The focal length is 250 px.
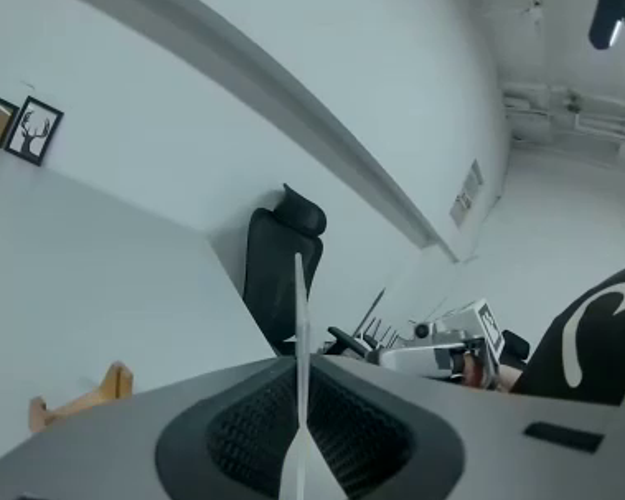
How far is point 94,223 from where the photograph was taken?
1.590 feet

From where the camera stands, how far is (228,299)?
1.908ft

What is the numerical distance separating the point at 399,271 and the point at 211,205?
4.880 feet

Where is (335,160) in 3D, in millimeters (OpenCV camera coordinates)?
(115, -435, 1168)

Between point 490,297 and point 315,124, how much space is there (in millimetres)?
2120

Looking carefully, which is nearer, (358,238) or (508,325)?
(358,238)

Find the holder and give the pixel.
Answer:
(81, 396)

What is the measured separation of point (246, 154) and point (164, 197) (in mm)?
359

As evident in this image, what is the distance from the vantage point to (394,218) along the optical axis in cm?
160.2

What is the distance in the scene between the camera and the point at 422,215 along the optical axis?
1549mm

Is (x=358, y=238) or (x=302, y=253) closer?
(x=302, y=253)

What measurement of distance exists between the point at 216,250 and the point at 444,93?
60.65 inches

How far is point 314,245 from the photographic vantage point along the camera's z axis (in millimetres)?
1208

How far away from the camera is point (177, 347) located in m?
0.336

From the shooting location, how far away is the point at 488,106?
160.7 cm

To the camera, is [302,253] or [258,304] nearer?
[258,304]

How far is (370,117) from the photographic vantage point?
101.7 cm

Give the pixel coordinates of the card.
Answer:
(300,319)

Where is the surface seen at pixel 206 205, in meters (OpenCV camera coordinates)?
(-0.417, -0.176, 0.924)
